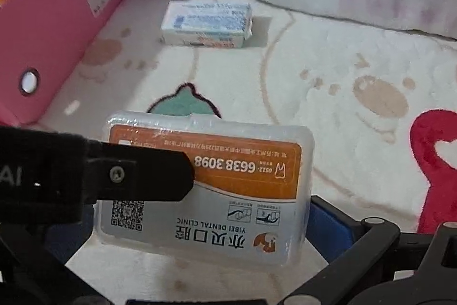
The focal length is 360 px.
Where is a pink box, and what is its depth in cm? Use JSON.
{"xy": [19, 56], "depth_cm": 25.7}
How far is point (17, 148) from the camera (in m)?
0.063
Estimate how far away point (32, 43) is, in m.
0.266
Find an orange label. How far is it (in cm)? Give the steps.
Position in the image: (249, 167)
Edge pixels: (201, 184), (206, 134)
Size in the image = √((206 − 201)² + (184 − 134)²) = 50 px
Actual size ≈ 1.8 cm
Depth = focal length × actual size / size in the image = 360 × 1.8 / 50 = 13.0 cm
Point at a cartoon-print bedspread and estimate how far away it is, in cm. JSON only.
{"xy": [428, 130], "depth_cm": 22.7}
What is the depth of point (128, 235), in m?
0.131
